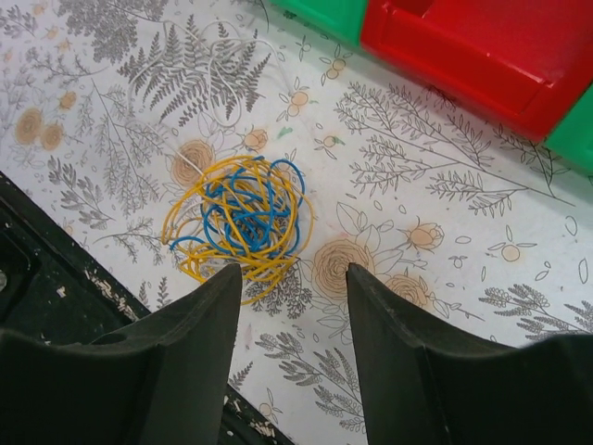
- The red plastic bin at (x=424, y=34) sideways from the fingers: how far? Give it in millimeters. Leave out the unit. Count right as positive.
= 71
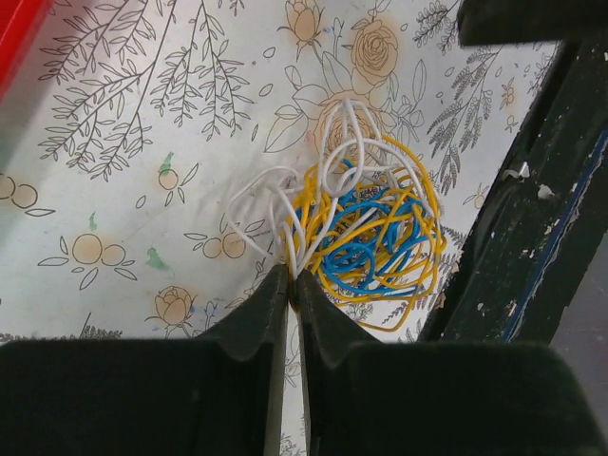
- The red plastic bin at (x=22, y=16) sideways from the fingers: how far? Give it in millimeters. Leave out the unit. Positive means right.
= -73
